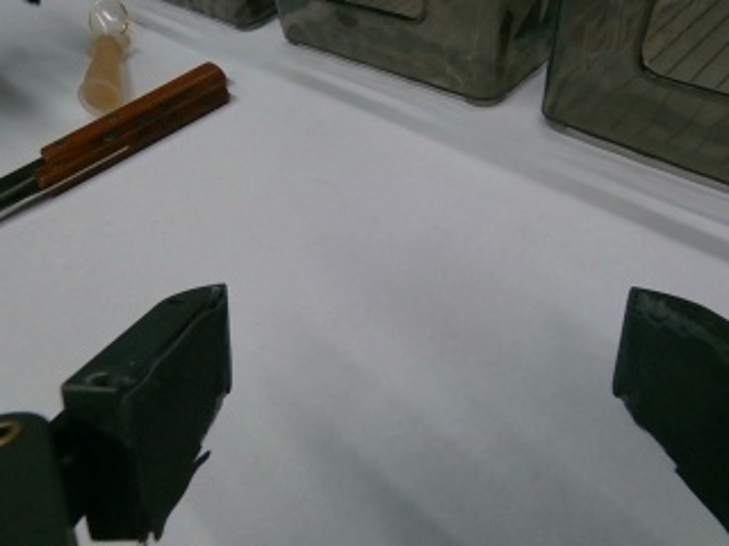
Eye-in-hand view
Question: How far is the surface at 83,35 from where the picture was taken? Reply in plain English.
Answer: 35.9 cm from the camera.

Question: Determine the distance from the surface at 331,117 to the surface at 575,417. Reply in plain English.
Answer: Roughly 16.9 cm in a straight line.

Question: The surface at 575,417 is how far from the camera? Reply in plain English.
Answer: It's 12.4 cm away.

